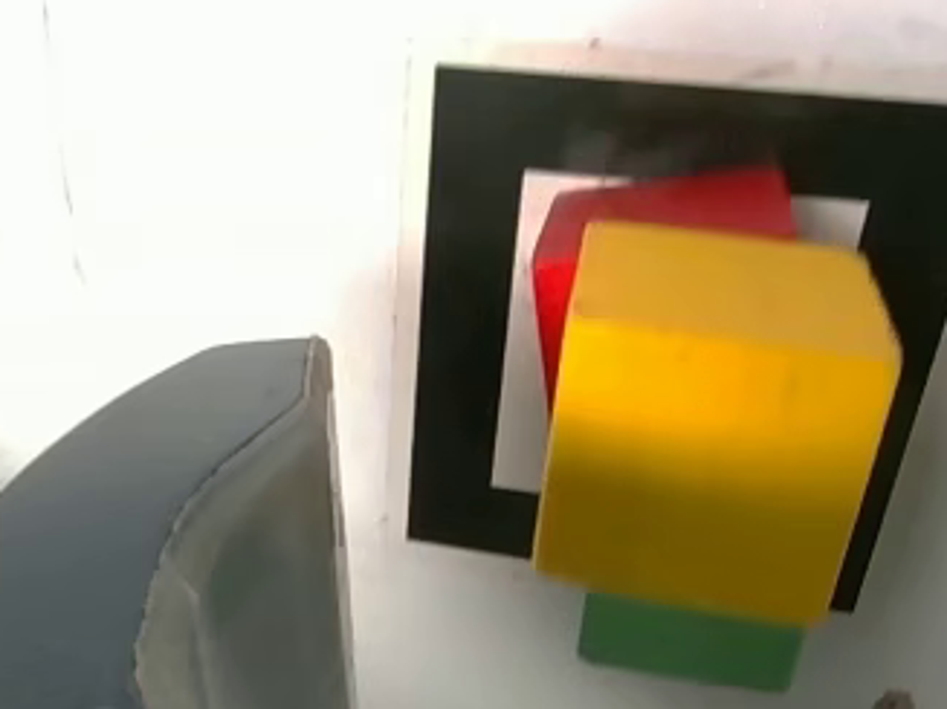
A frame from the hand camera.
A grasp on the yellow cube at column 710, row 421 requires a jaw opening of about 3.9 cm.
Lengthwise, the yellow cube at column 710, row 421 comes in at around 5.5 cm.
